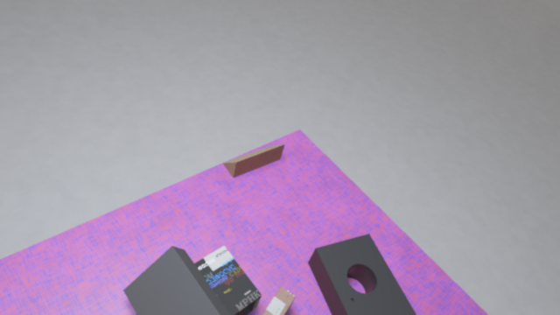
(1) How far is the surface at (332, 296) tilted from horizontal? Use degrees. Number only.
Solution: 89
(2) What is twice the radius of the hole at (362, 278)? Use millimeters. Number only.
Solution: 42
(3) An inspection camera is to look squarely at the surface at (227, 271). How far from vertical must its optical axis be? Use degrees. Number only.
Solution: 0
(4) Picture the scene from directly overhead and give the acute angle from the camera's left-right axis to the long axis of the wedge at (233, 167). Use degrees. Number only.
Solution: 35
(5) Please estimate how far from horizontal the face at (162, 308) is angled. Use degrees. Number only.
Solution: 34
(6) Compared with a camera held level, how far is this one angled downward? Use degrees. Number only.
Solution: 46
